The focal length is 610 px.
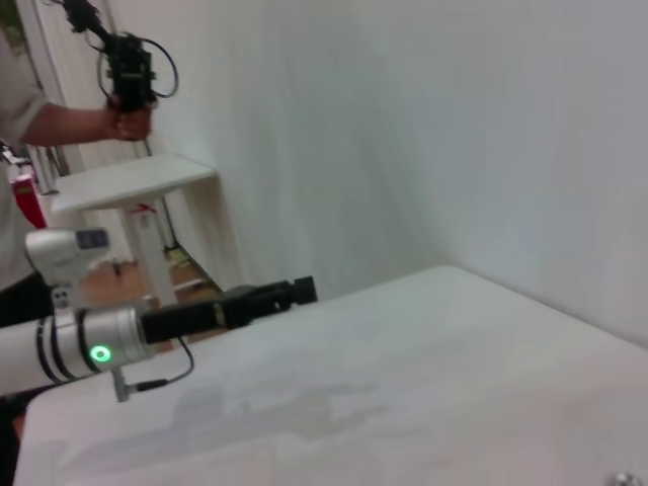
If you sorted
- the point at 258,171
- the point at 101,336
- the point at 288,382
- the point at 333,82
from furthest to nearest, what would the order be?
the point at 258,171, the point at 333,82, the point at 288,382, the point at 101,336

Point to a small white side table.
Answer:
(132, 180)

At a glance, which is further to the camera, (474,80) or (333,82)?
(333,82)

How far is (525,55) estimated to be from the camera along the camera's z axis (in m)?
0.67

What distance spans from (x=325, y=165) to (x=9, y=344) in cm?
79.3

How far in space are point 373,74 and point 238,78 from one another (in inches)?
26.54

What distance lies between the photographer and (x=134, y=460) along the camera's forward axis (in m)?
0.58

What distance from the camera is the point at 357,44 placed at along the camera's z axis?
970 millimetres

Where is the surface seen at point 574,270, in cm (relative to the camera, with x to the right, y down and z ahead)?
(27.3, 3.0, 69.2)

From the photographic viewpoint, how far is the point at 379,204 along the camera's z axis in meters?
1.06

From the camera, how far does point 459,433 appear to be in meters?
0.54

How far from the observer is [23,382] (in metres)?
0.50

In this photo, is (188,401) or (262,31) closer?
(188,401)

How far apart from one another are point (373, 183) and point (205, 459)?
1.986 ft

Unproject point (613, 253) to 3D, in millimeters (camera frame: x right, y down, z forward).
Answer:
(291, 9, 638)

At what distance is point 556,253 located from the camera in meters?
0.71

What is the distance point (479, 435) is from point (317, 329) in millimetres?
292

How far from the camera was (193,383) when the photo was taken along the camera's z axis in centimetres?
70.2

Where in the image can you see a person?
(29,132)
